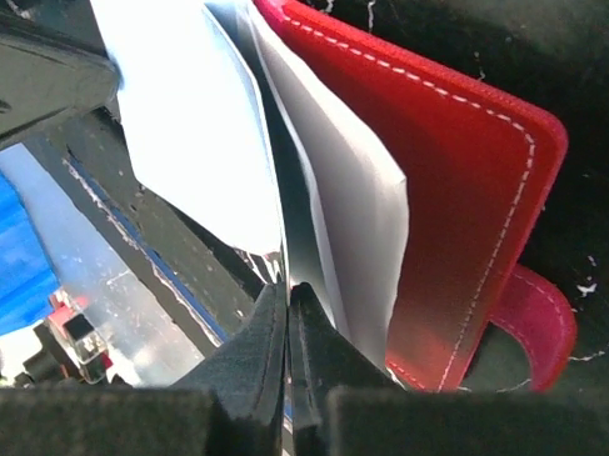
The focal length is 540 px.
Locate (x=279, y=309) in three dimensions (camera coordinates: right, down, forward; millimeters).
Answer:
(-5, 18, 118)

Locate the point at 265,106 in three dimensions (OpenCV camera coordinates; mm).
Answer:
(-9, -29, 128)

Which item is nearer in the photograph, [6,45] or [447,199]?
[447,199]

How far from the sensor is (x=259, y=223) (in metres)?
0.169

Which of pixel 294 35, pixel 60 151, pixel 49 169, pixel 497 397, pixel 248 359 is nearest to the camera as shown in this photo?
pixel 497 397

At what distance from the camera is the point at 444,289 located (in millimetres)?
125

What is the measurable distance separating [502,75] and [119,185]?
237 mm

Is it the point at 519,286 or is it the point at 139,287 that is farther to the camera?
the point at 139,287

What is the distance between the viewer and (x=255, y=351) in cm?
9.3

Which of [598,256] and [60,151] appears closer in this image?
[598,256]

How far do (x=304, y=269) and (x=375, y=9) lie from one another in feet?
0.209

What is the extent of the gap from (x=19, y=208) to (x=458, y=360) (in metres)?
0.512

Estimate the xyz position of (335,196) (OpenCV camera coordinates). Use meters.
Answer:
(0.007, -0.007, 0.123)

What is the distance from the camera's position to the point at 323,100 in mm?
112

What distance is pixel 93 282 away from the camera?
1.662 feet

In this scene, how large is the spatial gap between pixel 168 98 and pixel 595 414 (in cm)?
15.2

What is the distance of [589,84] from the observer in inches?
3.29

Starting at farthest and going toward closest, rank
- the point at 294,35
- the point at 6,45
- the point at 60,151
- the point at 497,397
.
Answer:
the point at 60,151
the point at 6,45
the point at 294,35
the point at 497,397

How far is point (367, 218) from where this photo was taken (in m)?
0.119

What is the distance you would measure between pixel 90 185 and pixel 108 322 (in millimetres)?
301

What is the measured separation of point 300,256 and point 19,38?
109 mm

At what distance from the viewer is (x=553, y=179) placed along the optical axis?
91 mm

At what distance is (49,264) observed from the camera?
639 millimetres
